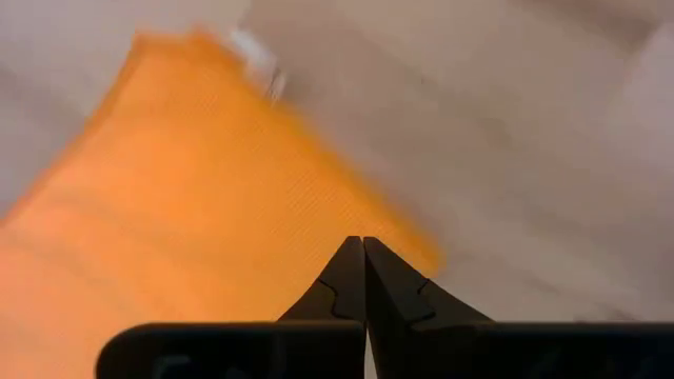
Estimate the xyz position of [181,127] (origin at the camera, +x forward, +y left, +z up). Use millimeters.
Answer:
(153, 69, 28)

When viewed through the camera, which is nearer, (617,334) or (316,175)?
(617,334)

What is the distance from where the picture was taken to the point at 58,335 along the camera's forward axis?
164mm

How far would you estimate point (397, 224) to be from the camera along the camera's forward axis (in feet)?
0.466

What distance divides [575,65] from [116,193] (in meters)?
0.204

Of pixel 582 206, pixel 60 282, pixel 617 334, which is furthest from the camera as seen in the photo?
pixel 60 282

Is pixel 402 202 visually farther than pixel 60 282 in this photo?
No

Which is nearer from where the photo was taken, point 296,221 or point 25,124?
point 296,221

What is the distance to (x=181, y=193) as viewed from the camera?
0.153 metres

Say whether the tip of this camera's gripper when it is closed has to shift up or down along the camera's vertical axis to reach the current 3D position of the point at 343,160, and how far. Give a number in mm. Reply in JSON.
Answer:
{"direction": "up", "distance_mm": 31}

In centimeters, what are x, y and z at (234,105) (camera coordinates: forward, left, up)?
(14.8, 4.4, 3.7)

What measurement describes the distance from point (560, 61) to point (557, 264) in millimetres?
80

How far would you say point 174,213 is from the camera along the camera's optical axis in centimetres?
15.3

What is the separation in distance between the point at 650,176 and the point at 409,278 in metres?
0.118

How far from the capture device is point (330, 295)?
0.221ft

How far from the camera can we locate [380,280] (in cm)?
7.7

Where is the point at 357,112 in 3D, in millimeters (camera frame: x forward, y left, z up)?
(145, -9, 34)

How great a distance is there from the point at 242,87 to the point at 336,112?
1.66 inches

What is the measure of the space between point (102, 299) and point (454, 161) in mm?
172

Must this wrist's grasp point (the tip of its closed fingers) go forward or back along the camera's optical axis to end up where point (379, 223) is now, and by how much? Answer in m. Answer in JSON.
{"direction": "forward", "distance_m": 0.030}

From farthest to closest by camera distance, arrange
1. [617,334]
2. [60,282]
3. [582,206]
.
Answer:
[60,282] → [582,206] → [617,334]

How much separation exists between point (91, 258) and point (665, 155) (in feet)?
0.810

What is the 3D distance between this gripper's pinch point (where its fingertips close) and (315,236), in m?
0.038

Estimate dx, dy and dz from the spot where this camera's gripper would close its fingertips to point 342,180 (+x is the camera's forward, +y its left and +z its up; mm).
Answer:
(32, 7, 23)

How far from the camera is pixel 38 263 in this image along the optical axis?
6.51 inches

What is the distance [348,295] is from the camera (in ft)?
0.222

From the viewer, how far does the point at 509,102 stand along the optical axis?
0.136 m
